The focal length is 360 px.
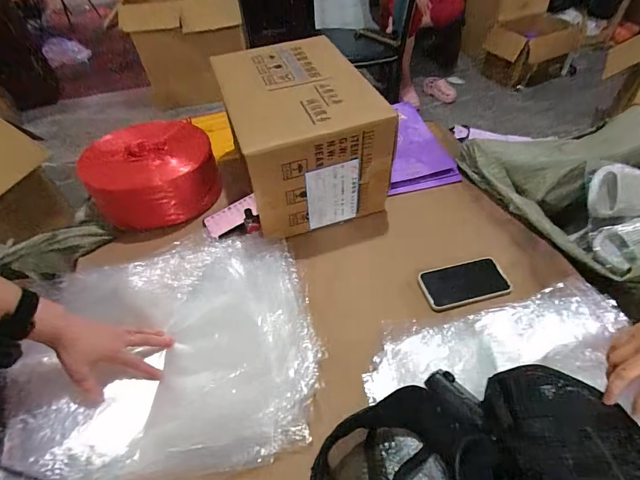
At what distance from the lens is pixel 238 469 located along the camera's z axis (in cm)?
49.8

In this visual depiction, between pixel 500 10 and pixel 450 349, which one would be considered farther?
pixel 500 10

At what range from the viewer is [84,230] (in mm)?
777

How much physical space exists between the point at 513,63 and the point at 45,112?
280.5 cm

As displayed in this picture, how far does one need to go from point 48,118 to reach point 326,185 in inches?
86.65

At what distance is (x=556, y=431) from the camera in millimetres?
438

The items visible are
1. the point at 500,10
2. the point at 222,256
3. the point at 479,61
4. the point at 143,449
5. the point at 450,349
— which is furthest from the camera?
the point at 479,61

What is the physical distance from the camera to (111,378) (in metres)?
0.550

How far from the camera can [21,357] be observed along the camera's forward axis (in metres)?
0.545

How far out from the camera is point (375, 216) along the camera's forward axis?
2.638 ft

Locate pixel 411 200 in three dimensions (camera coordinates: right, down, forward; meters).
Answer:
(0.218, -0.095, 0.848)

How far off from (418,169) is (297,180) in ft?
1.135

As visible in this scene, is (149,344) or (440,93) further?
(440,93)

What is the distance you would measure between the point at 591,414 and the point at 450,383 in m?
0.164

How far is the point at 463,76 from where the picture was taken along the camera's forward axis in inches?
91.30

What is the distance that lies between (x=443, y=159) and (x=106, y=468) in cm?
86.5

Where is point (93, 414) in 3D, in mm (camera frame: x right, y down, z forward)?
(-336, 260, 528)

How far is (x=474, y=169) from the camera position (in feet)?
2.776

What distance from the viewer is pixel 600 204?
76.7cm

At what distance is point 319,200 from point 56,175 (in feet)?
6.733

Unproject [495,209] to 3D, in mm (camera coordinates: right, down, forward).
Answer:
(395, -68, 802)

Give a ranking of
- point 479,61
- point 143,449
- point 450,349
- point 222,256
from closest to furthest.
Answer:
point 143,449 < point 450,349 < point 222,256 < point 479,61
